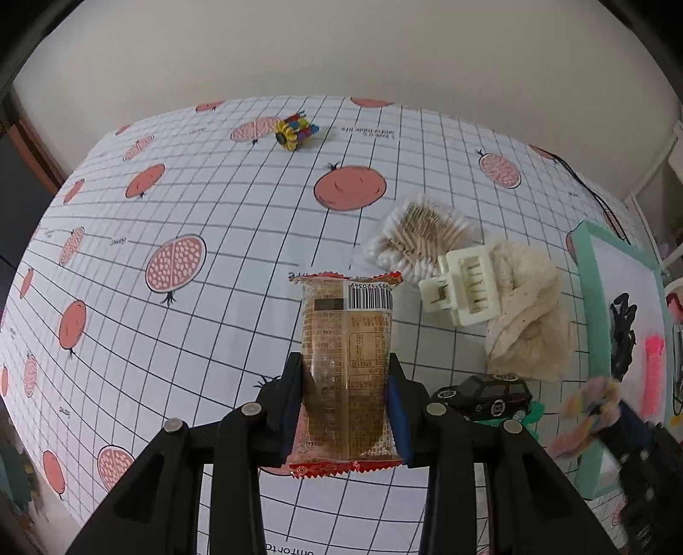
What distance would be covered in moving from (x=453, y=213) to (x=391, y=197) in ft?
0.22

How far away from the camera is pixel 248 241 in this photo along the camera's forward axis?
215mm

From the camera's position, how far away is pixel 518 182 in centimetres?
25.1

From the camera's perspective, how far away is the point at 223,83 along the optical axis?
0.33 metres

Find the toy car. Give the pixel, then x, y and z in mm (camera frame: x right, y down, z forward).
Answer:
[484,395], at (86, 61, 131)

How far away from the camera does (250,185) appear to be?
0.800ft

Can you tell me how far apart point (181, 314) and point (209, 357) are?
0.158 feet

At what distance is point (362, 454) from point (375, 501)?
0.262 ft

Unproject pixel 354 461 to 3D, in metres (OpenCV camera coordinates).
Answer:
(0.006, 0.074, 0.098)

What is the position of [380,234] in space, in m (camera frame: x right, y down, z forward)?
(0.028, -0.042, 0.183)

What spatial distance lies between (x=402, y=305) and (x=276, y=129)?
0.749 ft

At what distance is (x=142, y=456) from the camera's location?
49mm

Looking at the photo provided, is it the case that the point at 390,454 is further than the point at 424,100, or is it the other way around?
the point at 424,100

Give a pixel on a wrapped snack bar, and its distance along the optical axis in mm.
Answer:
(347, 363), 106 mm

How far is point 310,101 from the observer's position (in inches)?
12.50

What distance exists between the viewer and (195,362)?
17.4cm

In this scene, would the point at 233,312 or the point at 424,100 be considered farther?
the point at 424,100

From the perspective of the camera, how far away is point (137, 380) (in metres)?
0.17

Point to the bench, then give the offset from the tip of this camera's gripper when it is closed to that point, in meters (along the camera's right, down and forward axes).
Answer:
(205, 205), offset (-0.140, -0.126, 0.105)

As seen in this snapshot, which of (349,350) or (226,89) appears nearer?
(349,350)
